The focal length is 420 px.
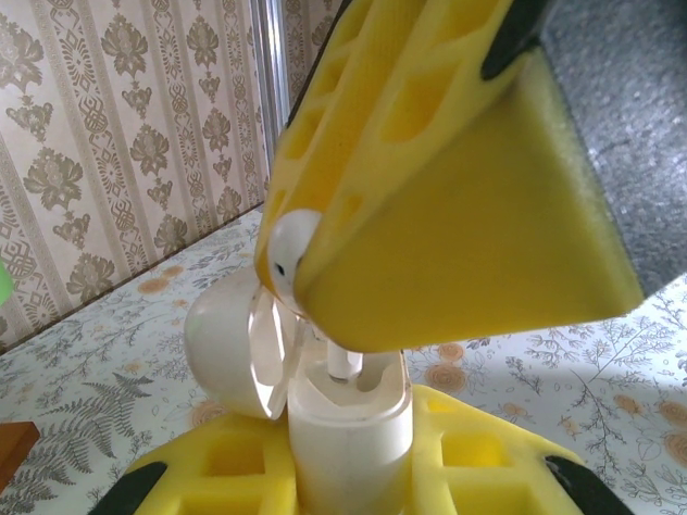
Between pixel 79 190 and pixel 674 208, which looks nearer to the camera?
pixel 674 208

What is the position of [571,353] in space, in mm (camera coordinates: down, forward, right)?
(102, 442, 241)

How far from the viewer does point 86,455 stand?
349 mm

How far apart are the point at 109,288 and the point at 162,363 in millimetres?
208

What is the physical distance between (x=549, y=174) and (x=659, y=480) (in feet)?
1.295

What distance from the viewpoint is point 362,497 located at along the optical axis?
61 millimetres

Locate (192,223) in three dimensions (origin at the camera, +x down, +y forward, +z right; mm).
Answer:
(-57, 711, -252)

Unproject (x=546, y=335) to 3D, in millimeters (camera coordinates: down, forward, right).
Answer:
(87, 470, 227)

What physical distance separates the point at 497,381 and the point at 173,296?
410 mm

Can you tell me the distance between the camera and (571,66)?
0.119 ft

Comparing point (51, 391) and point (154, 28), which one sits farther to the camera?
point (154, 28)

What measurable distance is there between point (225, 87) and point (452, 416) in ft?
2.465

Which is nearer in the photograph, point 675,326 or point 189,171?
point 675,326

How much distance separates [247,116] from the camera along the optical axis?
30.71 inches

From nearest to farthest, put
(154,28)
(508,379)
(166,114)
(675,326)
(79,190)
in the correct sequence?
(508,379) → (675,326) → (79,190) → (154,28) → (166,114)

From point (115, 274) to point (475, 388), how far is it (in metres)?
0.497

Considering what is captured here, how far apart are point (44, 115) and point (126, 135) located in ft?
0.345

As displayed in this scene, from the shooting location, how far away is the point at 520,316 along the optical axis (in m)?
0.049

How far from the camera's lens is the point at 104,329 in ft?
1.639

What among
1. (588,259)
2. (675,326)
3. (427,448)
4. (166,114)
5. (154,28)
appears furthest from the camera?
(166,114)

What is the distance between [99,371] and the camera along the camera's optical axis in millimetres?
438

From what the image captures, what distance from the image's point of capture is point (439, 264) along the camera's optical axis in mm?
47

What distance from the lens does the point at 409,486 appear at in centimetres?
6.5
